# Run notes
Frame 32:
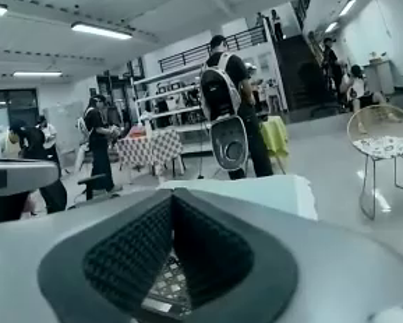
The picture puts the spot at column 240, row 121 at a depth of 1.77 m.
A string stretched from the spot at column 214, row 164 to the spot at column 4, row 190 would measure 3.70 m.
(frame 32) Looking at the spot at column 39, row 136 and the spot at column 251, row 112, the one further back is the spot at column 251, row 112.
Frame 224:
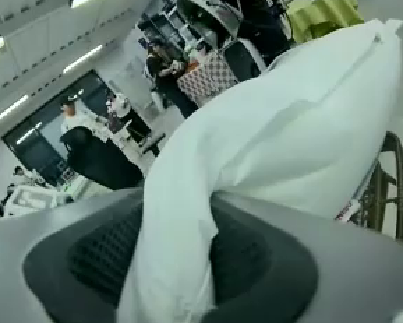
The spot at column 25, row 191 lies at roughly 0.26 m from the camera.
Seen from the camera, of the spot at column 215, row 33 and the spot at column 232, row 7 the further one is the spot at column 215, row 33.
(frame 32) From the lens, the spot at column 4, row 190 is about 0.16 m away.
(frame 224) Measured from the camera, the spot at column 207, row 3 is 0.98 m away.
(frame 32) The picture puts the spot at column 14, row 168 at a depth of 0.16 m.
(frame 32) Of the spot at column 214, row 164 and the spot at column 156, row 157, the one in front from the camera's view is the spot at column 156, row 157.
